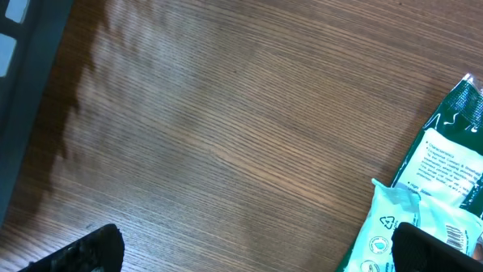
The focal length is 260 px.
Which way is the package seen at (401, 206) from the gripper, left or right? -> right
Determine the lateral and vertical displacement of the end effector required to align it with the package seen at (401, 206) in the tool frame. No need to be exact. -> right: 10 centimeters; down: 4 centimeters
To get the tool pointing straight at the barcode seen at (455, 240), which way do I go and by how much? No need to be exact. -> right: 14 centimeters; down: 7 centimeters
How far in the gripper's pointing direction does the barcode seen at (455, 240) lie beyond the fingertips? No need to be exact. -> approximately 6 centimeters
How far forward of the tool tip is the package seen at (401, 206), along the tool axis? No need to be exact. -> approximately 7 centimeters
